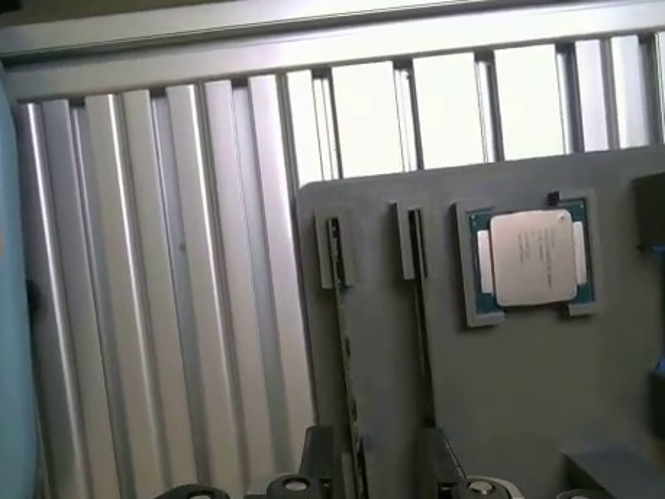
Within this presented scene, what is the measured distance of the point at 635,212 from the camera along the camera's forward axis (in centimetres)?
27.3

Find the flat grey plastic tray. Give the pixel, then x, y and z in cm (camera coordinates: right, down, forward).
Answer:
[515,409], at (8.8, 7.7, 27.2)

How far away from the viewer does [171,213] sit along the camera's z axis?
28.4 cm

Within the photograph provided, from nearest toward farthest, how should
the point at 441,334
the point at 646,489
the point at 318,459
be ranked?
1. the point at 318,459
2. the point at 646,489
3. the point at 441,334

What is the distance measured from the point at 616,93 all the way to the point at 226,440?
0.257 meters

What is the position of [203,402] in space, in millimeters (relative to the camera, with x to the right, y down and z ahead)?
(-64, 76, 280)

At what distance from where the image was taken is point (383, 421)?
10.70 inches

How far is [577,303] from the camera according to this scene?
0.262 metres

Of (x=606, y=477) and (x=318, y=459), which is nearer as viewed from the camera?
(x=318, y=459)

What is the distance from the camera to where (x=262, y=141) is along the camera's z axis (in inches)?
11.10

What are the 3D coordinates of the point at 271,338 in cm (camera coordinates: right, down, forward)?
(-3.0, 4.4, 28.1)

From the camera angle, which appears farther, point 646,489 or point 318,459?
point 646,489

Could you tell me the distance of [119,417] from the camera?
0.280 metres

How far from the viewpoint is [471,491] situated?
0.346 ft

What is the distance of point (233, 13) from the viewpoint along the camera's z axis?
0.281 meters

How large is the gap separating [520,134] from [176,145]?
168mm

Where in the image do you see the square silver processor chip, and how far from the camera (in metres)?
(533, 258), 0.259 metres

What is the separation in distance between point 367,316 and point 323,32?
0.141 m

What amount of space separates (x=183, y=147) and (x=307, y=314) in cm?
10.2
